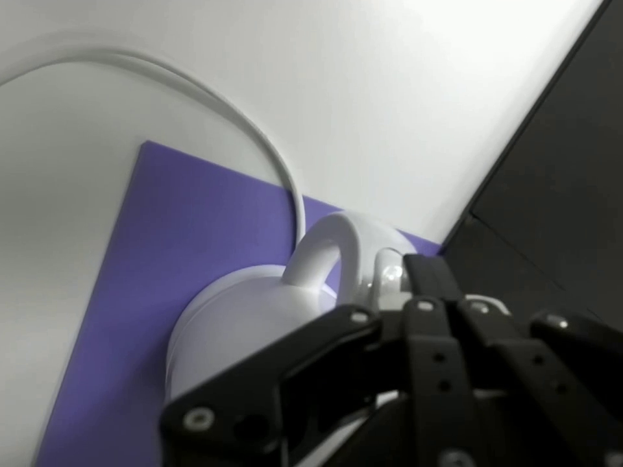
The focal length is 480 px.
Operator: What is the distance between the camera and the purple mat @ (202, 215) in cm? Leave out the unit.
Robot: 32.8
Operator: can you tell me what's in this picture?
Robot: a black gripper is reaching over a white object with a curved handle that sits on a purple mat, with a white cable running nearby.
Operator: Kindly provide the distance between pixel (72, 94) and the purple mat @ (202, 215). [cm] Leave out the unit.
Robot: 10.6
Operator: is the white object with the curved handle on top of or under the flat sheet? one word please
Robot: on
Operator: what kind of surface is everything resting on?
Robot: it's all on a plain, smooth white surface, like a tabletop.
